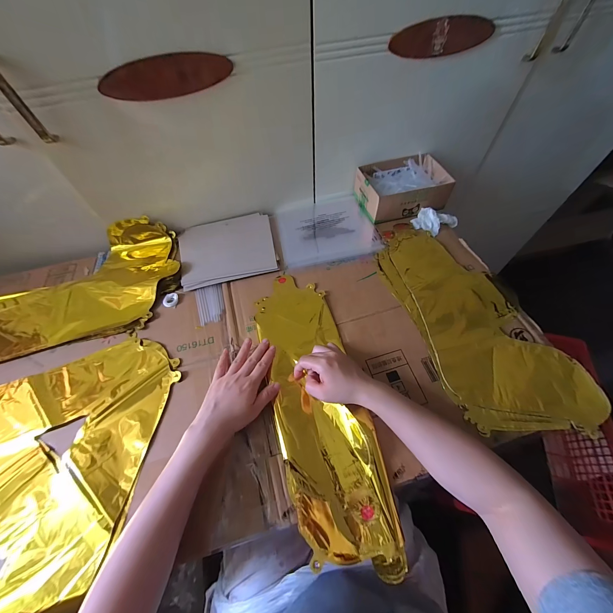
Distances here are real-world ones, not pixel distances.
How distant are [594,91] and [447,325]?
0.939 meters

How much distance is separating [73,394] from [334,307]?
1.487 feet

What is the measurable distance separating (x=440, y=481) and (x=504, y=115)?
78.4 cm

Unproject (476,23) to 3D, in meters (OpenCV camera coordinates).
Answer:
(0.296, -0.491, 0.459)

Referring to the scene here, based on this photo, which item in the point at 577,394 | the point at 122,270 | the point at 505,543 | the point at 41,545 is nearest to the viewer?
the point at 505,543

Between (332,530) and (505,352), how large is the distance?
1.240 ft

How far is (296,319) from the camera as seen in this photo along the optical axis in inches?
18.61

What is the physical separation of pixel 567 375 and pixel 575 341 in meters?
0.472

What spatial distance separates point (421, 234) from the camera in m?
0.579

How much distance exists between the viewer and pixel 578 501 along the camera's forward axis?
672 mm

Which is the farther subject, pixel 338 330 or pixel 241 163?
pixel 241 163

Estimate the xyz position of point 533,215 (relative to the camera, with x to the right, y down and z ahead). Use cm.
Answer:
(88.8, -35.8, 103.1)

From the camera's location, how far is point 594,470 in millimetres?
669

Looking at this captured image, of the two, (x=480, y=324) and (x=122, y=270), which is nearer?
(x=480, y=324)

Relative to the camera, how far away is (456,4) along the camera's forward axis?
1.858ft

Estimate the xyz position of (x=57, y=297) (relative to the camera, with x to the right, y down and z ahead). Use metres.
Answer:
(-0.502, -0.018, 0.532)

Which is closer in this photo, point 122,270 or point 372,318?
point 372,318

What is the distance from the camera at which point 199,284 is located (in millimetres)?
532

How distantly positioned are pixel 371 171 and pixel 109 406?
700 mm

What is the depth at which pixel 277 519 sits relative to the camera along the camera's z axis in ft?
1.119

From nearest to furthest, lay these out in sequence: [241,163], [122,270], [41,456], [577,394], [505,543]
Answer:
[505,543] < [41,456] < [577,394] < [122,270] < [241,163]

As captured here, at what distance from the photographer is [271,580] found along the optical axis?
0.410m

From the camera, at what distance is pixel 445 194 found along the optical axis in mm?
596
